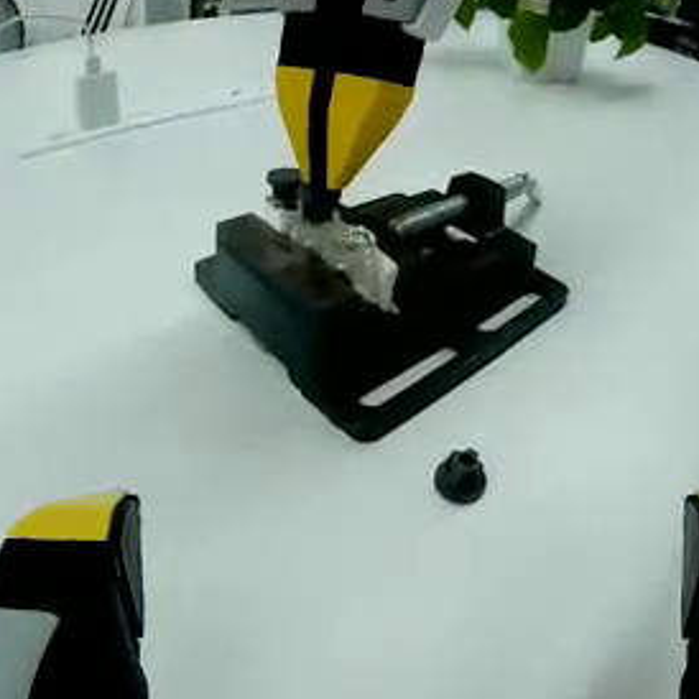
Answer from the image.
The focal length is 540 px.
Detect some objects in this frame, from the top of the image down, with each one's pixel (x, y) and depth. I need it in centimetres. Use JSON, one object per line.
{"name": "small black knob", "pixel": [284, 184], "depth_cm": 22.2}
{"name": "small black knob", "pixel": [320, 205], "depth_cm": 20.9}
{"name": "small black knob", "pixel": [460, 478], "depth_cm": 17.3}

